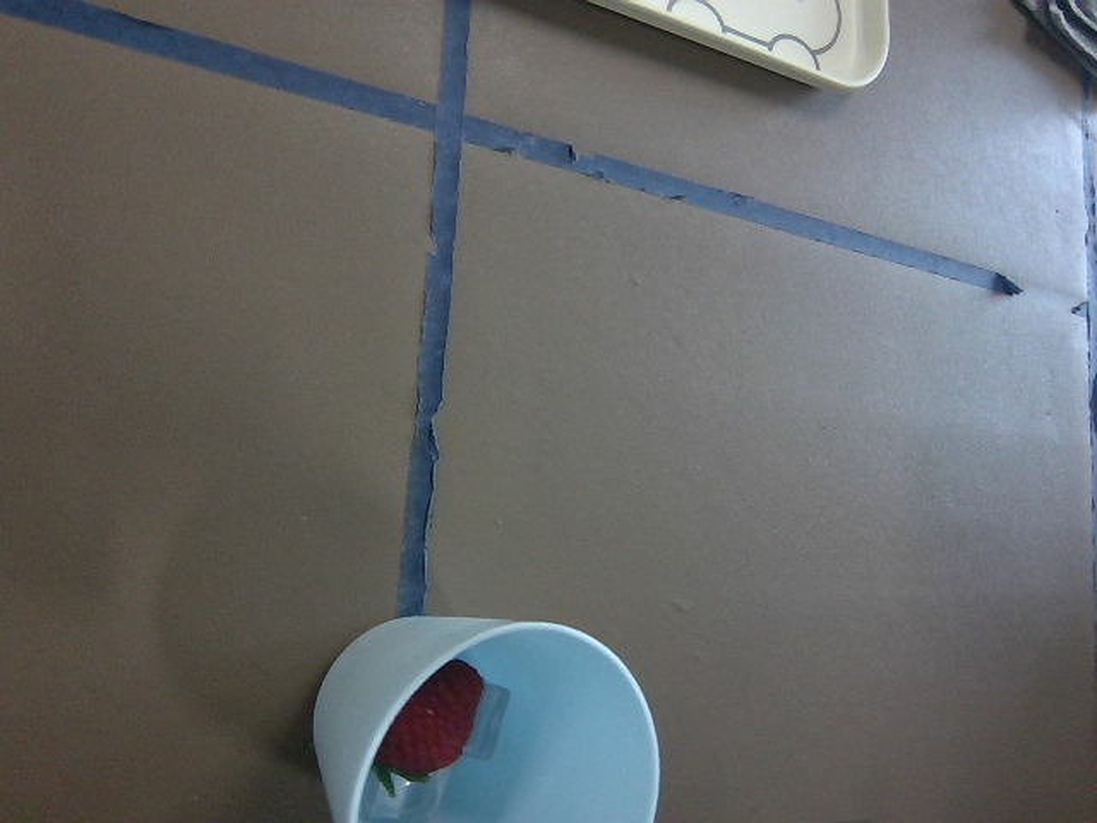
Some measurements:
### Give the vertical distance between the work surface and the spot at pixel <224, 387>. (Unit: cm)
roughly 0.0 centimetres

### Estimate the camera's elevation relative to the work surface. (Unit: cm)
roughly 24.9 centimetres

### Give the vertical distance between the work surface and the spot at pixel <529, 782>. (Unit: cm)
roughly 3.9 centimetres

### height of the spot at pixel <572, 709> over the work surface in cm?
roughly 5.3 centimetres

